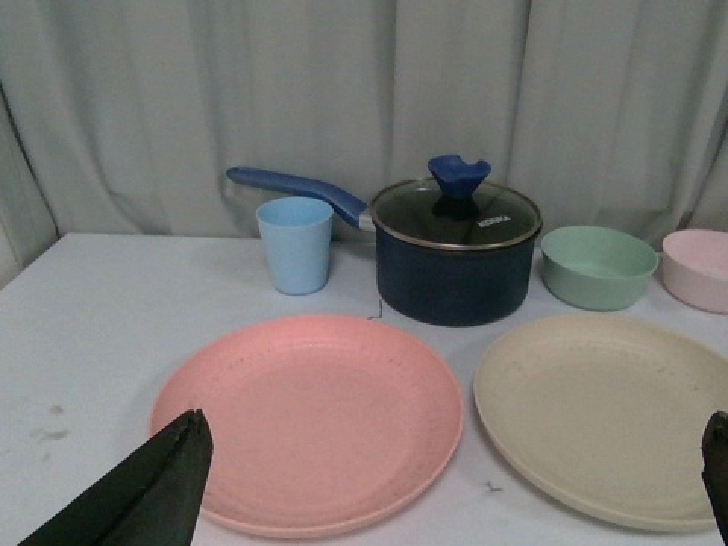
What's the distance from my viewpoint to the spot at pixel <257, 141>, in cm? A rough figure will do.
65 cm
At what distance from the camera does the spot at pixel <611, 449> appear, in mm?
429 mm
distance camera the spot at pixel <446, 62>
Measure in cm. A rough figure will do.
60 cm
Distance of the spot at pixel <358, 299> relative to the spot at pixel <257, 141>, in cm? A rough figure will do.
20 cm
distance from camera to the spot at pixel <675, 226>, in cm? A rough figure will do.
68 cm
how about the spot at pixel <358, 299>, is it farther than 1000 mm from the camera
no
